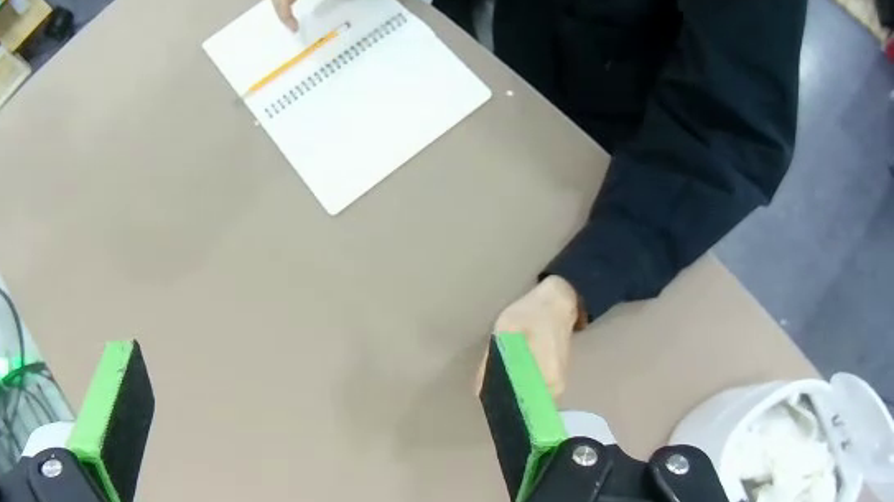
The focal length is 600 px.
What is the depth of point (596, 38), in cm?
56.7
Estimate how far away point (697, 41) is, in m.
0.442
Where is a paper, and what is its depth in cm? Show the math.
Position in the image: (384, 89)
Edges: (267, 131), (417, 18)
Size in pixels = sqrt((417 - 267)^2 + (131 - 18)^2) = 188 px
True size ≈ 20.8 cm
Depth = focal length * true size / size in pixels = 600 * 20.8 / 188 = 66.4 cm
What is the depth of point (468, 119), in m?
0.599
